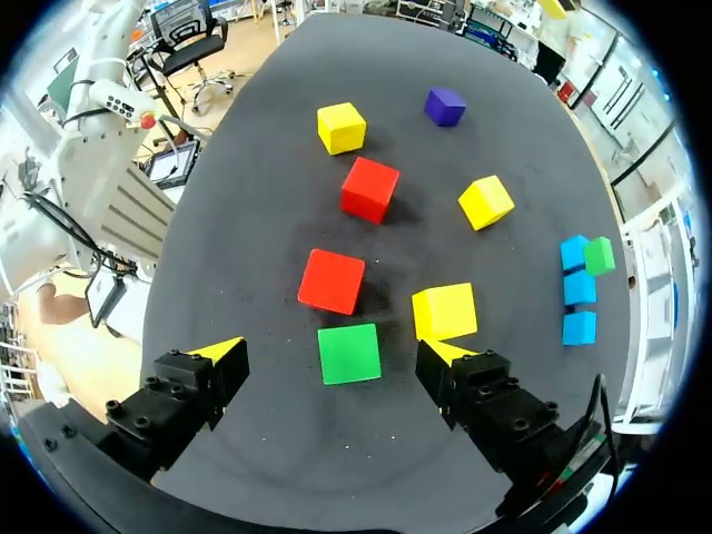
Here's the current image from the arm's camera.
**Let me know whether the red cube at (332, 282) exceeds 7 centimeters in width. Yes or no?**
no

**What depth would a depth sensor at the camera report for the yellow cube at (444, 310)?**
11.8 centimeters

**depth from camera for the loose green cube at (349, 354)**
11.1 centimeters

